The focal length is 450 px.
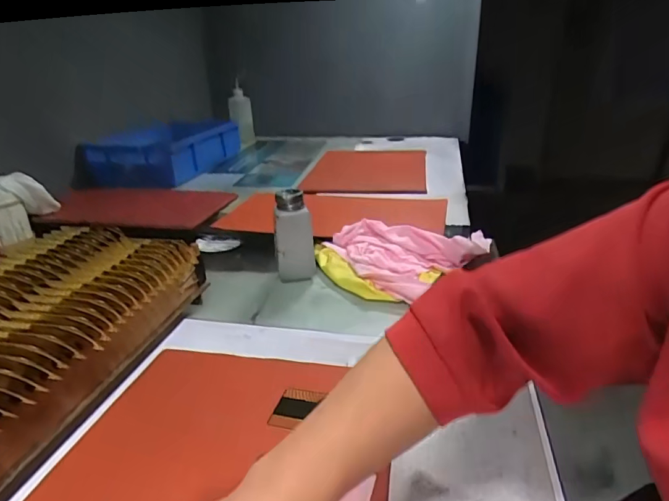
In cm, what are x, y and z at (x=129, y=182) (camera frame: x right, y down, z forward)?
(-52.7, -17.4, 116.1)

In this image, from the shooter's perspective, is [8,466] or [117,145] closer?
[8,466]

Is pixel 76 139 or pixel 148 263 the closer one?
pixel 148 263

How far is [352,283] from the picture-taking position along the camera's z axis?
2.040 feet

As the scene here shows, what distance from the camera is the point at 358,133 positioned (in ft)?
5.58

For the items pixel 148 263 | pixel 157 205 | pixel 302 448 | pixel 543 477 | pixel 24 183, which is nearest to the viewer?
pixel 302 448

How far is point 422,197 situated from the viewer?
907mm

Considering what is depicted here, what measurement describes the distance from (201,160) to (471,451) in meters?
0.98

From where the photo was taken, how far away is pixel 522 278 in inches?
10.63

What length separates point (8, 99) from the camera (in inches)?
39.11

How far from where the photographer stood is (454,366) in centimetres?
28.3

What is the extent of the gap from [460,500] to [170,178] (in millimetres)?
999

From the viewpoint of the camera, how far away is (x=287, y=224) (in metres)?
0.63

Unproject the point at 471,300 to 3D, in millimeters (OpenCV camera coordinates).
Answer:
(88, 32, 285)

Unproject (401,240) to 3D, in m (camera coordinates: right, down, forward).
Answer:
(0.105, -0.016, 0.700)

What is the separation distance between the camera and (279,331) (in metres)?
0.54

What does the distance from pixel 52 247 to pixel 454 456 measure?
496mm

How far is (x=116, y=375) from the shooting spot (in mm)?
445

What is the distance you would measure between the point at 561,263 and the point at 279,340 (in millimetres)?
354

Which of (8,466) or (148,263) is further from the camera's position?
(148,263)

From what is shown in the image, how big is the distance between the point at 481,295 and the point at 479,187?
2.38 m

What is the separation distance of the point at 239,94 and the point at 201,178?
2.039 ft

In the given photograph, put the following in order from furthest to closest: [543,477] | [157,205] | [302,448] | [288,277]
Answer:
[157,205] → [288,277] → [543,477] → [302,448]
